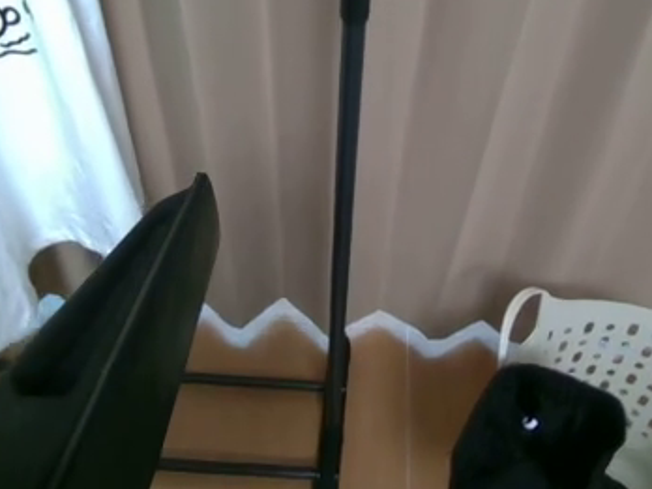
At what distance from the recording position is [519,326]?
33.58 inches

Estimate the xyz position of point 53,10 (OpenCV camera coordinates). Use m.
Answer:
(-0.268, -0.232, 0.627)

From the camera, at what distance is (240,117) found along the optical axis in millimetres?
882

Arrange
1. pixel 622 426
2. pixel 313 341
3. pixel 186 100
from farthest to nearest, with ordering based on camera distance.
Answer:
pixel 313 341 > pixel 186 100 > pixel 622 426

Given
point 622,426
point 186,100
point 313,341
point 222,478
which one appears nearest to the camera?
point 622,426

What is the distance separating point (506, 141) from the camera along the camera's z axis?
33.52 inches

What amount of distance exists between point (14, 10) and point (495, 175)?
2.074ft

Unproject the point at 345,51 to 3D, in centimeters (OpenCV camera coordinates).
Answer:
(1.8, -17.3, 54.4)

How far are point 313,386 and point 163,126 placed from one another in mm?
517

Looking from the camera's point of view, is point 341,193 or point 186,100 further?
point 186,100

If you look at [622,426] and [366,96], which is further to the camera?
[366,96]

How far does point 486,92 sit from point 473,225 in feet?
0.785

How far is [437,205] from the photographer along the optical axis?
96.6 centimetres

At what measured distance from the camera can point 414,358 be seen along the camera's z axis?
1.176 meters

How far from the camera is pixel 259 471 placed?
0.994 metres

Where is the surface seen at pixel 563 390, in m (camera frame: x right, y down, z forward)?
(0.271, 0.168, 0.681)

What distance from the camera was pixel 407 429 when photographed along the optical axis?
1.061 metres

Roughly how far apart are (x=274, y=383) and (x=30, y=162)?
1.814 ft

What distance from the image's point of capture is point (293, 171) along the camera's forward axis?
38.24 inches

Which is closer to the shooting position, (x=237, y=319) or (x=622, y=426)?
(x=622, y=426)

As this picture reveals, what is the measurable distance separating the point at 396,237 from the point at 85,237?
0.490m

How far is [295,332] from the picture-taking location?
1.219 meters

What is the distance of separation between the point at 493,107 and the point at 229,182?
1.333ft
